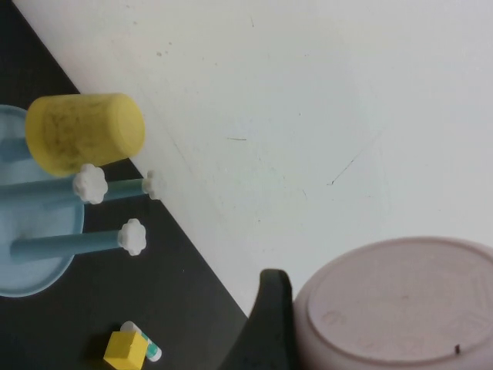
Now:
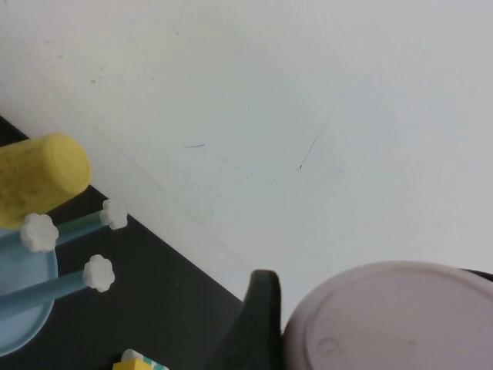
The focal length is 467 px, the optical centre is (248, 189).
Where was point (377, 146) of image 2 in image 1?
[413, 177]
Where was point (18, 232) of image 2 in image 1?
[68, 179]
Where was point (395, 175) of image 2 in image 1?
[423, 210]
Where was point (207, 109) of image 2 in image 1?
[260, 106]
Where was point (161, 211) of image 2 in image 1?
[186, 195]
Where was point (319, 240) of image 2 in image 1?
[330, 258]
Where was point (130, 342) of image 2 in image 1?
[131, 315]
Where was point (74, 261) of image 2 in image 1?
[97, 223]
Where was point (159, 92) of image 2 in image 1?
[219, 79]
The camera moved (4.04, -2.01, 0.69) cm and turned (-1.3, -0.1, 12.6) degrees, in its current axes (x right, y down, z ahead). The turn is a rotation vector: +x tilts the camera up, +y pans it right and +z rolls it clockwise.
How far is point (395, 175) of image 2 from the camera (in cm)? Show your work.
In image 1: (423, 210)
Lens distortion: small
Corrected for the turn = (423, 210) rotated by (1.3, 0.1, -12.6) degrees = (423, 161)
Parallax in x = 423 - 395 = 28 px
Pixels from centre = 423 - 248 = 175 px
Depth = (focal length * move right - pixels from centre * move ahead) / parallax = (467 * 4.04 - 175 * 0.69) / 28 = (1886.68 - 120.75) / 28 = 1765.93 / 28 = 63.1 cm
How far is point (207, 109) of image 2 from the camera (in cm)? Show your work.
In image 1: (260, 106)
Lens distortion: small
Corrected for the turn = (260, 106) rotated by (1.3, 0.1, -12.6) degrees = (241, 94)
Parallax in x = 241 - 207 = 34 px
Pixels from centre = 241 - 248 = -7 px
Depth = (focal length * move right - pixels from centre * move ahead) / parallax = (467 * 4.04 - (-7) * 0.69) / 34 = (1886.68 - (-4.83)) / 34 = 1891.51 / 34 = 55.6 cm
